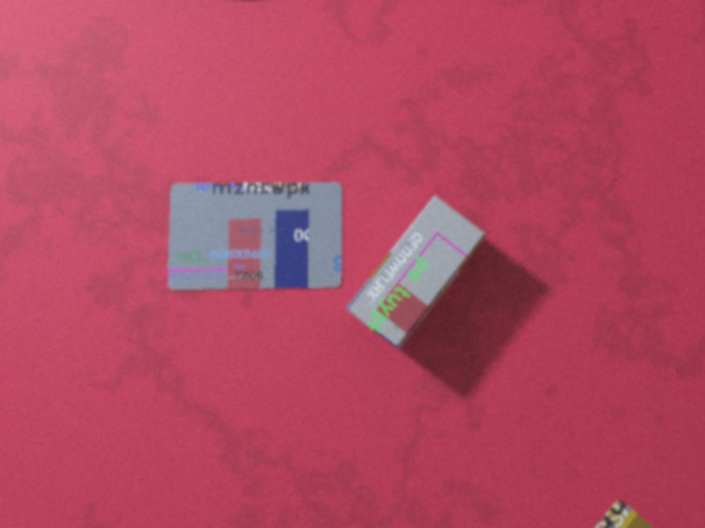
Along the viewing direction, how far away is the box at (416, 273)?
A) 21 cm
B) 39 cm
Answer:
B)
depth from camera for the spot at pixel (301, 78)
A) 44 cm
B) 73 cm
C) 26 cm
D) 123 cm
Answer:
A)
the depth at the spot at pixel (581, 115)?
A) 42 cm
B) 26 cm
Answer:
A)
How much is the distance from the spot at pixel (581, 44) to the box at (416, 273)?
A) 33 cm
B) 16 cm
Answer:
B)
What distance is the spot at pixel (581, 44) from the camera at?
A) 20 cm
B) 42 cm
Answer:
B)
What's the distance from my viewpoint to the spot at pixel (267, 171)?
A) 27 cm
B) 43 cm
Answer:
B)
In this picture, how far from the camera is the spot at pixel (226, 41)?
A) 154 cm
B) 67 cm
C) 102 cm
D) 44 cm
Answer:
D)
